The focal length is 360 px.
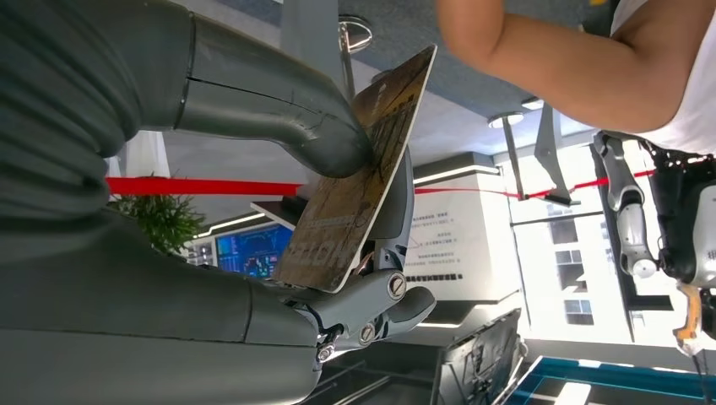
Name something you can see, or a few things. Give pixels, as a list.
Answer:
- card (358,177)

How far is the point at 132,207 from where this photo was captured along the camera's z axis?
2559mm

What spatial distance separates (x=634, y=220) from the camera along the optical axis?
1519 millimetres
